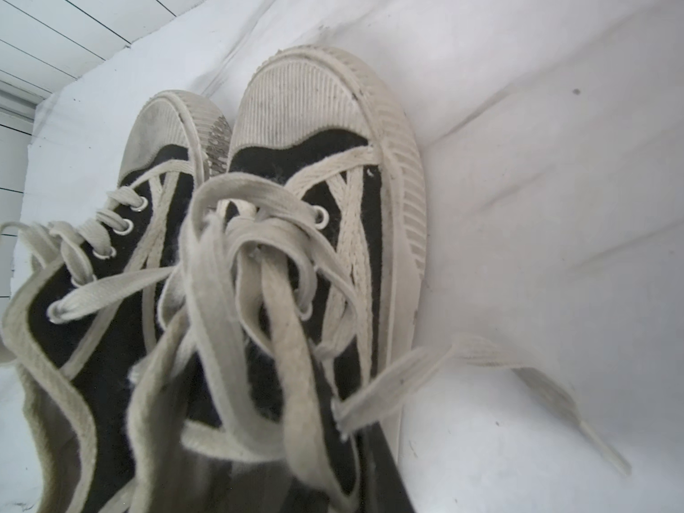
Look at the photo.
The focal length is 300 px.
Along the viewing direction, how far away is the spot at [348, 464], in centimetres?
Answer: Close to 6.5cm.
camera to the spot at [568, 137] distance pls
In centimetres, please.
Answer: 11.2cm, roughly.
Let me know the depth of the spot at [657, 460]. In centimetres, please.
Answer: That's 9.2cm.
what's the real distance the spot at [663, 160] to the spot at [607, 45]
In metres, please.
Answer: 0.045m or so.
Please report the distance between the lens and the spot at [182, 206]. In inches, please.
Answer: The camera is 6.3in from the spot at [182, 206].
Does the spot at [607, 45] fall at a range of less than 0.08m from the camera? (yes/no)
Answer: no
